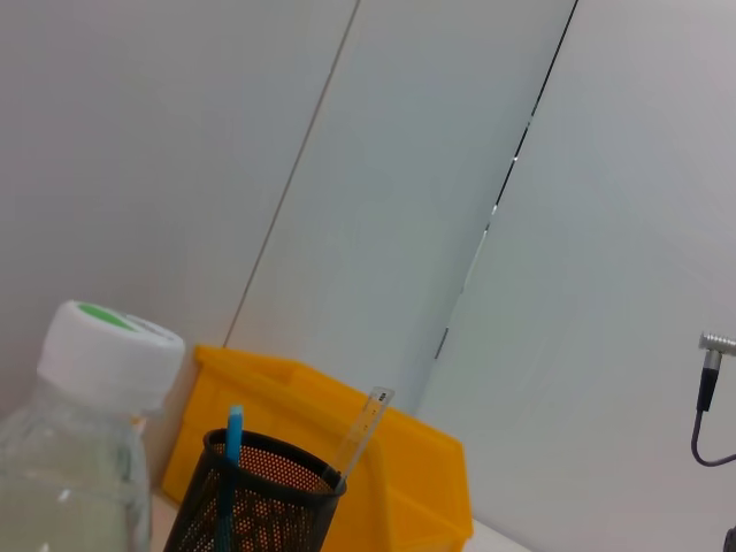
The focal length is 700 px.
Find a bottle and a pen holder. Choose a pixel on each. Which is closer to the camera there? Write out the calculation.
Bottle: at (75, 493), depth ≈ 16.0 cm
Pen holder: at (274, 503), depth ≈ 34.1 cm
Depths: 16.0 < 34.1
Answer: bottle
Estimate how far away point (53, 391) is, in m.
0.16
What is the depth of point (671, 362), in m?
0.79
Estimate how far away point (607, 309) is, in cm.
83.3
